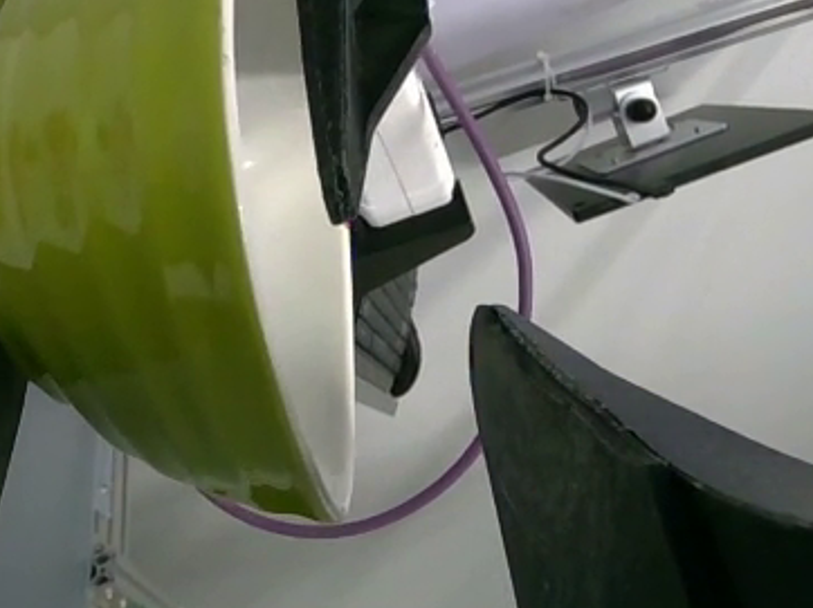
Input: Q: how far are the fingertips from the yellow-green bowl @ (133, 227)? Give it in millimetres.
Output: 59 mm
